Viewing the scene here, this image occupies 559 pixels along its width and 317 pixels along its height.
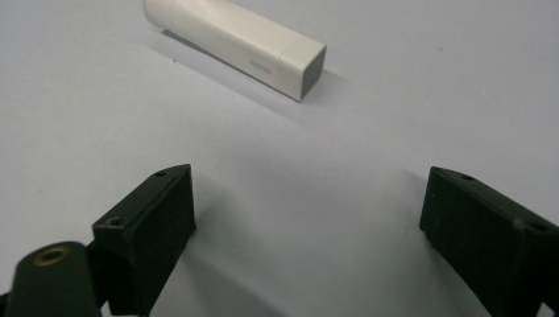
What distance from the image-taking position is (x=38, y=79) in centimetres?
13.5

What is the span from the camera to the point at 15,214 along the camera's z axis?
103 mm

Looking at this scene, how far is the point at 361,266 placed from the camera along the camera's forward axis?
95mm

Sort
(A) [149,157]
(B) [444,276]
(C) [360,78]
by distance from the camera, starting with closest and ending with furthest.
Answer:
(B) [444,276] → (A) [149,157] → (C) [360,78]

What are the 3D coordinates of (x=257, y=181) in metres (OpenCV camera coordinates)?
(-0.008, 0.009, 0.109)

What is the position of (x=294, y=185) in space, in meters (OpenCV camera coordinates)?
(0.006, 0.010, 0.108)

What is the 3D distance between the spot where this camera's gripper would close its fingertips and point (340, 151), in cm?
1.9

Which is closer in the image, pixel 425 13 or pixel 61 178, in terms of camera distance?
pixel 61 178

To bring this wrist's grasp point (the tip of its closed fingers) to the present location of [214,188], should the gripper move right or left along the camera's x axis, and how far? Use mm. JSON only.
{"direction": "left", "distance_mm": 33}

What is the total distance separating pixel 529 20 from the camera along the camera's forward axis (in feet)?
0.51

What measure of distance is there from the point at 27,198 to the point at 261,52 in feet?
0.34

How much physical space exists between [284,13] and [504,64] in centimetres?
11.4

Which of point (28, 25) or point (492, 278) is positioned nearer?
point (492, 278)

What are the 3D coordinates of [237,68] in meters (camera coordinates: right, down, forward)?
(-0.020, -0.043, 0.138)

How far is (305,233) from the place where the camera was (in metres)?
0.10

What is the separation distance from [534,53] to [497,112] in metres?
0.05

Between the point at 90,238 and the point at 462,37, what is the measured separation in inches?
7.49

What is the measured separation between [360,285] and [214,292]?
1.84 inches

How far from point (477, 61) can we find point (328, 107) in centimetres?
8.1

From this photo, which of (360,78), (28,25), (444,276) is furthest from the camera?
(28,25)

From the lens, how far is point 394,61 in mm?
140

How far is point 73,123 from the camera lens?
0.12 meters

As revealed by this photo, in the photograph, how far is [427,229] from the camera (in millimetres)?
93

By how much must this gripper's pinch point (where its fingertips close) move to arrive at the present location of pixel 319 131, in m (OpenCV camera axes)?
(0.008, -0.018, 0.008)

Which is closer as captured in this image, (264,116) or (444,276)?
(444,276)

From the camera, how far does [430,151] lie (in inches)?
4.54

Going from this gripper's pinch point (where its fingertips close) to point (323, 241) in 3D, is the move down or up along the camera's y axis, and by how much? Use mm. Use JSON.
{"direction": "down", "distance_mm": 22}
